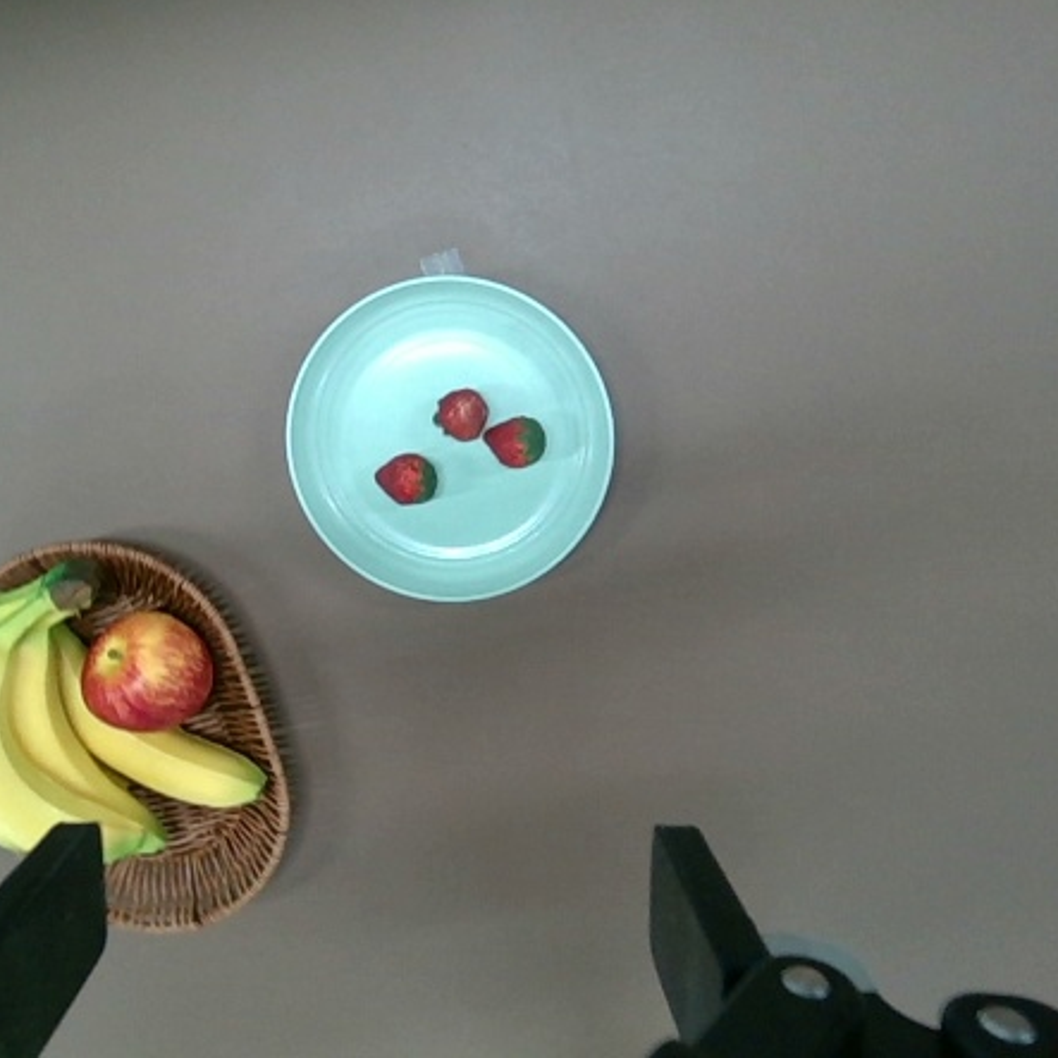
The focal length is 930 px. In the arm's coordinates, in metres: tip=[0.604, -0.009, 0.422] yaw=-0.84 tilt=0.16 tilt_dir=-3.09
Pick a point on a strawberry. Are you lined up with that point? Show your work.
Strawberry: pixel (519, 438)
Spot straight below the gripper: (490, 455)
Error right in the image: about 0.018 m
Error up in the image: about 0.012 m
Image right, in the arm's axes = (cos(yaw), sin(yaw)) = (cos(-0.84), sin(-0.84)) = (0.667, -0.745)
Image up, in the arm's axes = (-sin(yaw), cos(yaw)) = (0.745, 0.667)
Move = error right * image right + error up * image up = 0.018 * (0.667, -0.745) + 0.012 * (0.745, 0.667) = (0.021, -0.005) m
Goal = tip + move = (0.604, -0.009) + (0.021, -0.005) = (0.625, -0.014) m
Length of the move = sqrt(0.021^2 + (-0.005)^2) = 0.022 m
Lined up (within 0.02 m)? 0.022 >= 0.02, so no
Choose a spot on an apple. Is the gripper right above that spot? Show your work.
Apple: pixel (149, 674)
Spot straight below the gripper: (490, 455)
Error right in the image: about -0.201 m
Error up in the image: about -0.123 m
Image right, in the arm's axes = (cos(yaw), sin(yaw)) = (cos(-0.84), sin(-0.84)) = (0.667, -0.745)
Image up, in the arm's axes = (-sin(yaw), cos(yaw)) = (0.745, 0.667)
Move = error right * image right + error up * image up = -0.201 * (0.667, -0.745) + (-0.123) * (0.745, 0.667) = (-0.226, 0.068) m
Goal = tip + move = (0.604, -0.009) + (-0.226, 0.068) = (0.378, 0.059) m
Length of the move = sqrt((-0.226)^2 + 0.068^2) = 0.236 m
Lined up (within 0.02 m)? 0.236 >= 0.02, so no
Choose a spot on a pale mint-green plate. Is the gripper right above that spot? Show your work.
Pale mint-green plate: pixel (419, 340)
Spot straight below the gripper: (490, 455)
Error right in the image: about -0.043 m
Error up in the image: about 0.068 m
Image right, in the arm's axes = (cos(yaw), sin(yaw)) = (cos(-0.84), sin(-0.84)) = (0.667, -0.745)
Image up, in the arm's axes = (-sin(yaw), cos(yaw)) = (0.745, 0.667)
Move = error right * image right + error up * image up = -0.043 * (0.667, -0.745) + 0.068 * (0.745, 0.667) = (0.022, 0.077) m
Goal = tip + move = (0.604, -0.009) + (0.022, 0.077) = (0.626, 0.068) m
Length of the move = sqrt(0.022^2 + 0.077^2) = 0.080 m
Lined up (within 0.02 m)? 0.080 >= 0.02, so no
